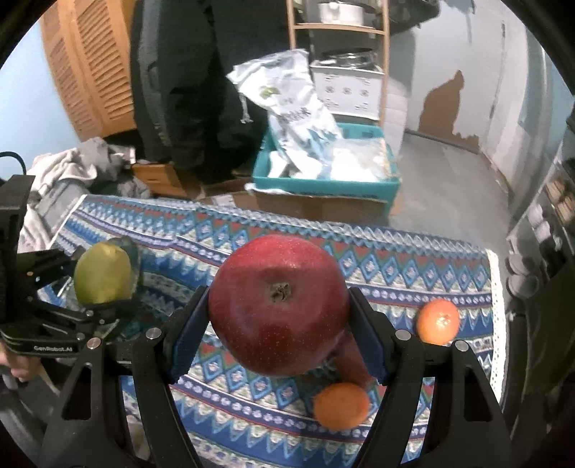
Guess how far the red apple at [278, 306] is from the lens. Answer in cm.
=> 7.7 centimetres
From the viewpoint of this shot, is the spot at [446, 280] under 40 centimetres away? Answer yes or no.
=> Yes
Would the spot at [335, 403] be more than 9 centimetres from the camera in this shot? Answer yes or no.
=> Yes
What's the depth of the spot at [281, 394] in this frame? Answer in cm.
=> 22.8 centimetres
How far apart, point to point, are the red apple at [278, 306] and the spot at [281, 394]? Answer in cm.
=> 23.4 centimetres
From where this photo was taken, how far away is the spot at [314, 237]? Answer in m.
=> 0.343 metres
